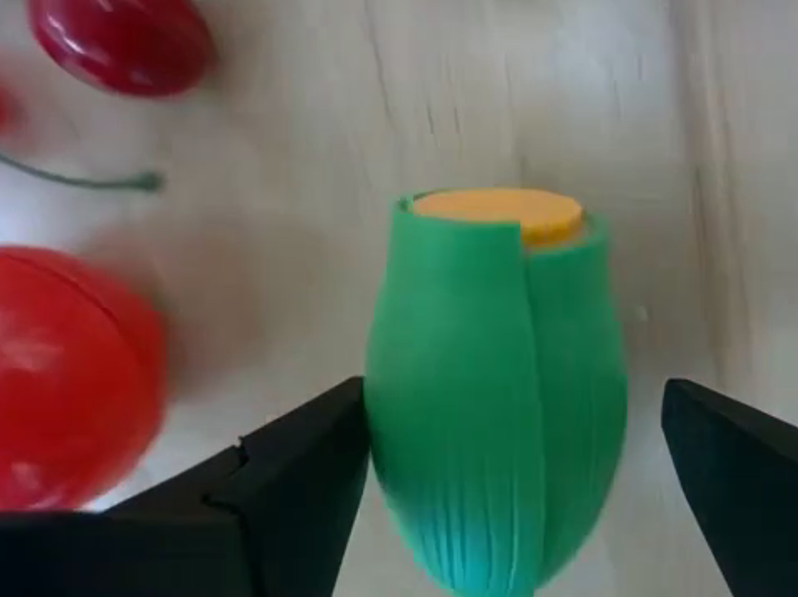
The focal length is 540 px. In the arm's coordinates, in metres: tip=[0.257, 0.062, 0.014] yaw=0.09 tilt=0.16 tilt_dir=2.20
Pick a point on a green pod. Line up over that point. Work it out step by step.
Green pod: at (494, 352)
Where the gripper would land: (521, 400)
Error right in the image ~ -0.004 m
Error up in the image ~ 0.018 m
Image right, in the arm's axes = (cos(yaw), sin(yaw)) = (cos(0.09), sin(0.09)) = (0.996, 0.090)
Image up, in the arm's axes = (-sin(yaw), cos(yaw)) = (-0.090, 0.996)
Move = error right * image right + error up * image up = -0.004 * (0.996, 0.090) + 0.018 * (-0.090, 0.996) = (-0.006, 0.018) m
Target = tip + move = (0.257, 0.062) + (-0.006, 0.018) = (0.251, 0.080) m
Length of the move = sqrt((-0.006)**2 + 0.018**2) = 0.019 m
Already lined up (within 0.02 m)? 0.019 < 0.02, so yes
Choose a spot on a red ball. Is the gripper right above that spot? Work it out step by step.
Red ball: at (49, 340)
Where the gripper would land: (521, 400)
Error right in the image ~ -0.083 m
Error up in the image ~ 0.017 m
Image right, in the arm's axes = (cos(yaw), sin(yaw)) = (cos(0.09), sin(0.09)) = (0.996, 0.090)
Image up, in the arm's axes = (-sin(yaw), cos(yaw)) = (-0.090, 0.996)
Move = error right * image right + error up * image up = -0.083 * (0.996, 0.090) + 0.017 * (-0.090, 0.996) = (-0.084, 0.009) m
Target = tip + move = (0.257, 0.062) + (-0.084, 0.009) = (0.173, 0.071) m
Length of the move = sqrt((-0.084)**2 + 0.009**2) = 0.084 m
Lined up (within 0.02 m)? 0.084 >= 0.02, so no
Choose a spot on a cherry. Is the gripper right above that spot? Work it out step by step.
Cherry: at (134, 44)
Where the gripper would land: (521, 400)
Error right in the image ~ -0.066 m
Error up in the image ~ 0.067 m
Image right, in the arm's axes = (cos(yaw), sin(yaw)) = (cos(0.09), sin(0.09)) = (0.996, 0.090)
Image up, in the arm's axes = (-sin(yaw), cos(yaw)) = (-0.090, 0.996)
Move = error right * image right + error up * image up = -0.066 * (0.996, 0.090) + 0.067 * (-0.090, 0.996) = (-0.072, 0.061) m
Target = tip + move = (0.257, 0.062) + (-0.072, 0.061) = (0.185, 0.123) m
Length of the move = sqrt((-0.072)**2 + 0.061**2) = 0.094 m
Lined up (within 0.02 m)? 0.094 >= 0.02, so no
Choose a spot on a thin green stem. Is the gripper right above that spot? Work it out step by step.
Thin green stem: at (144, 183)
Where the gripper would land: (521, 400)
Error right in the image ~ -0.081 m
Error up in the image ~ 0.043 m
Image right, in the arm's axes = (cos(yaw), sin(yaw)) = (cos(0.09), sin(0.09)) = (0.996, 0.090)
Image up, in the arm's axes = (-sin(yaw), cos(yaw)) = (-0.090, 0.996)
Move = error right * image right + error up * image up = -0.081 * (0.996, 0.090) + 0.043 * (-0.090, 0.996) = (-0.085, 0.036) m
Target = tip + move = (0.257, 0.062) + (-0.085, 0.036) = (0.172, 0.098) m
Length of the move = sqrt((-0.085)**2 + 0.036**2) = 0.092 m
Lined up (within 0.02 m)? 0.092 >= 0.02, so no
